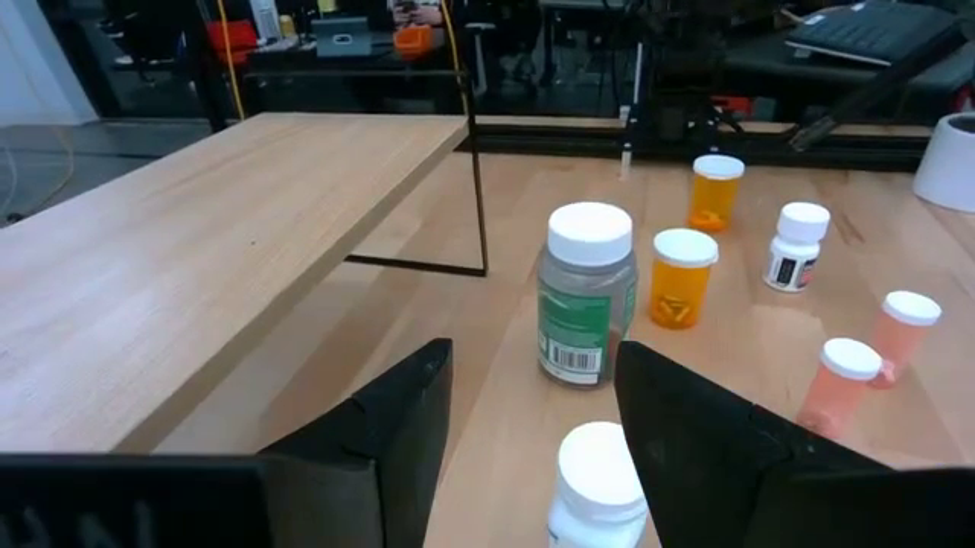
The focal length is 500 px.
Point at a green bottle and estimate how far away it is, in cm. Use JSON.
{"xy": [587, 297], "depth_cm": 30.2}
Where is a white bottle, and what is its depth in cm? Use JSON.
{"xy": [599, 486], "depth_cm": 19.5}
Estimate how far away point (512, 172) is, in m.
0.722
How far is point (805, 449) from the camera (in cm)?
6.0
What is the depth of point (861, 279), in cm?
44.4
